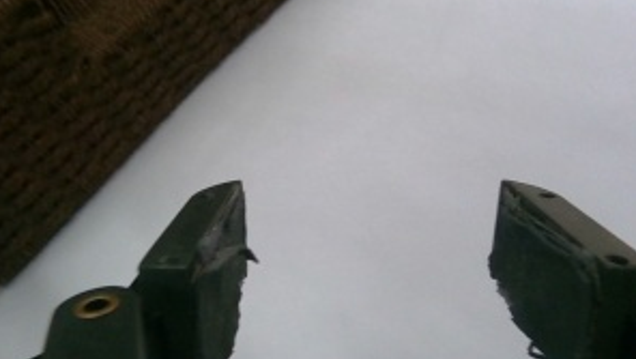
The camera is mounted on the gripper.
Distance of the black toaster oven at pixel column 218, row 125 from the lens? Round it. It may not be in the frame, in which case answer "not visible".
not visible

So how far away from us is point column 559, row 271 in this picture? Round it.
Depth: 8 centimeters.

Estimate the distance from the camera to point column 622, row 205. Round it.
The depth is 19 centimeters.

Give me the depth of the basket at pixel column 5, row 115. Round it. It may not be in the frame, in which case answer "not visible".
Maybe 26 centimeters.

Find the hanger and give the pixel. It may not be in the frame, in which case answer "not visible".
not visible

